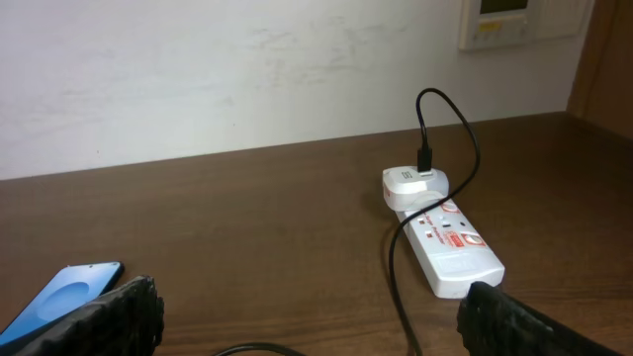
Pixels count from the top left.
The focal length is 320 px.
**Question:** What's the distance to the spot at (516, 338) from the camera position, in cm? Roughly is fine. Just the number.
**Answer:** 7

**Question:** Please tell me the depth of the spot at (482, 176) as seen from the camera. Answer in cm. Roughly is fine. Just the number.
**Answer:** 46

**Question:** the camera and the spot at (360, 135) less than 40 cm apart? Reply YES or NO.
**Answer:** NO

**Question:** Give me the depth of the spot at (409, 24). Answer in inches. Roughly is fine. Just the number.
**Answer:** 21

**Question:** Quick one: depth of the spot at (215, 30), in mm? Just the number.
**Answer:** 515

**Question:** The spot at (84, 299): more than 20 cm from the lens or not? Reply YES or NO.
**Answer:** YES

